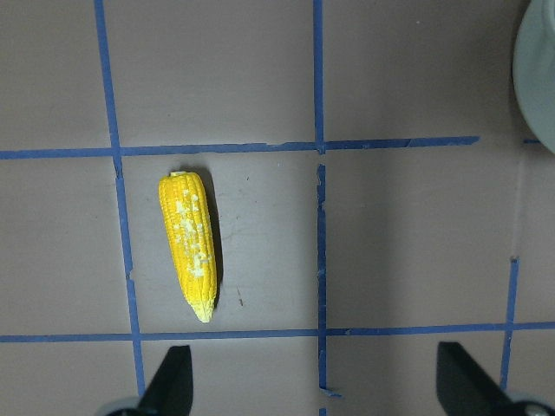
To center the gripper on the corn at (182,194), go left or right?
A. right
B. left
B. left
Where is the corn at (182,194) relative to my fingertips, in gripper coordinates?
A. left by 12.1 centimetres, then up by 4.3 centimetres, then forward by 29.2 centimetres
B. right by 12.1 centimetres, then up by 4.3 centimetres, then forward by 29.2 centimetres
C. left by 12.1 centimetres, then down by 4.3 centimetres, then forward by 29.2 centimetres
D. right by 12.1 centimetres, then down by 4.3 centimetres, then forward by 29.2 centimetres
A. left by 12.1 centimetres, then up by 4.3 centimetres, then forward by 29.2 centimetres
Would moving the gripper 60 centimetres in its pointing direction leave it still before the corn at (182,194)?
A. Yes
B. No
B. No
